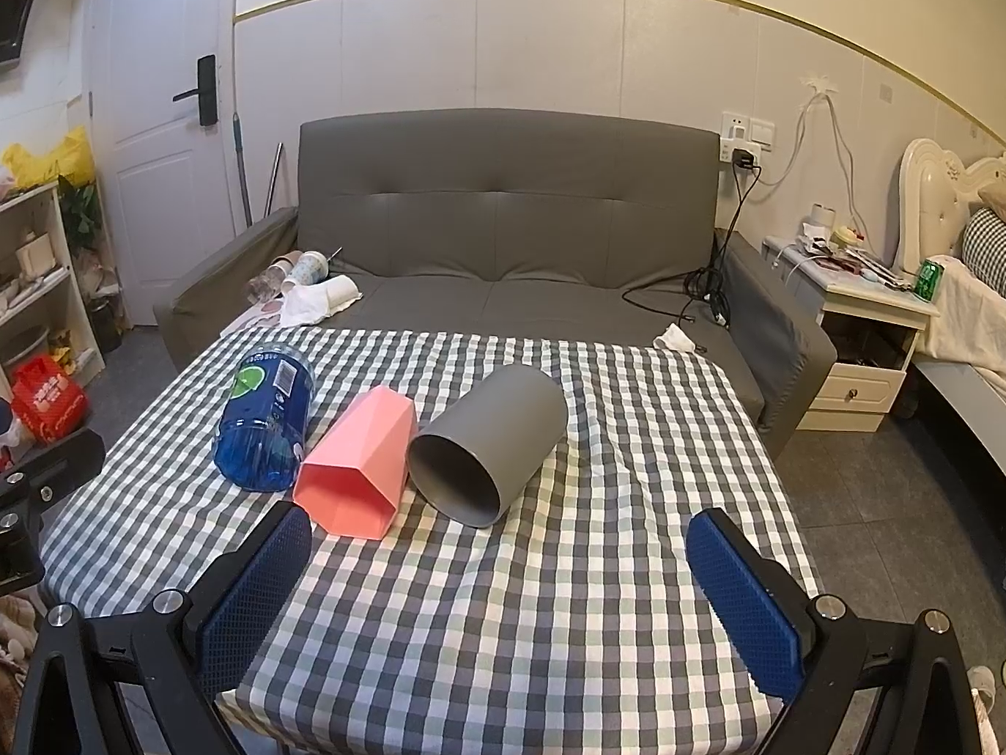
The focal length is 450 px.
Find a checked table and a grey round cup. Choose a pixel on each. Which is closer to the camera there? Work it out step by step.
Checked table: at (538, 618), depth ~ 22.2 cm
Grey round cup: at (491, 442), depth ~ 25.2 cm
Depths: 22.2 < 25.2
Closer to the camera: checked table
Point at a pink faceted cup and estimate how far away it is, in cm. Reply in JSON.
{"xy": [359, 464], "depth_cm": 23.5}
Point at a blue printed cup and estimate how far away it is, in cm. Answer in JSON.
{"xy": [265, 413], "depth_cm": 26.9}
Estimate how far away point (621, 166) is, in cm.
101.9
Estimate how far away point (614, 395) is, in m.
0.399
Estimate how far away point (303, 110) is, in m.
1.093
